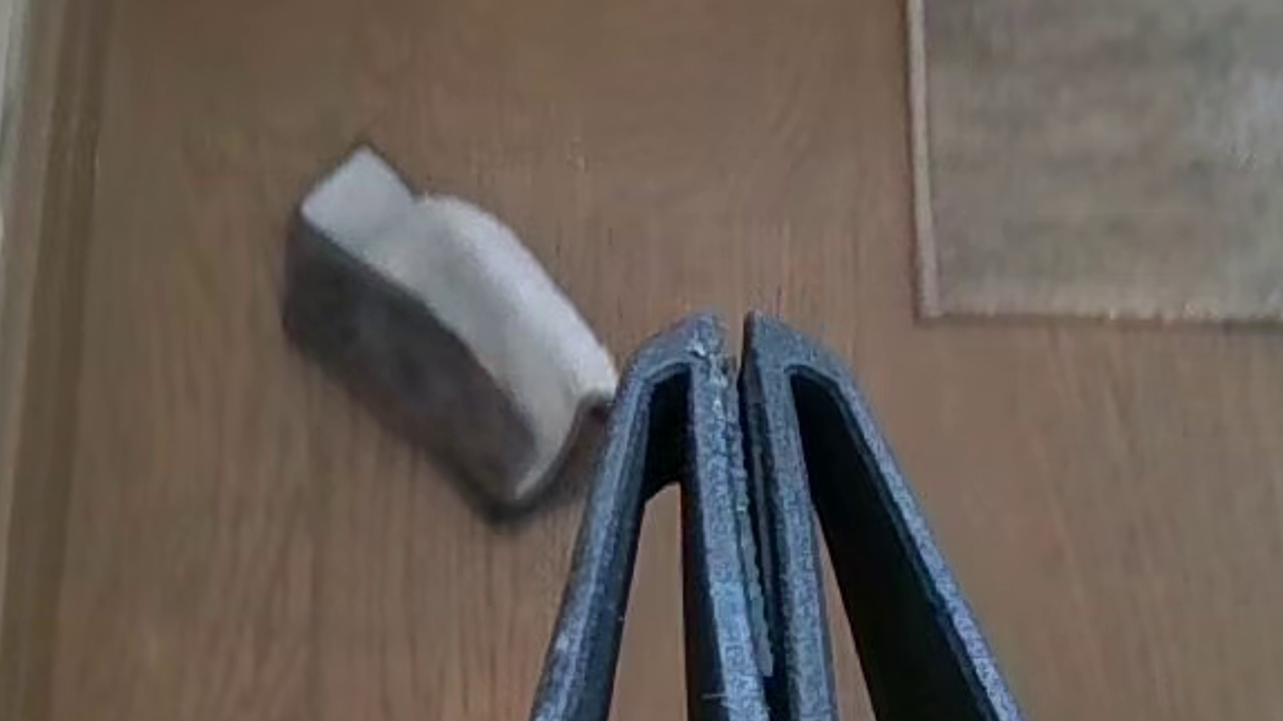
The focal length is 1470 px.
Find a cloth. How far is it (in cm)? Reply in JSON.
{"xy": [439, 321], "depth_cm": 65.8}
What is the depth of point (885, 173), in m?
0.705
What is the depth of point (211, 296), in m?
0.692
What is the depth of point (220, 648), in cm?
65.9
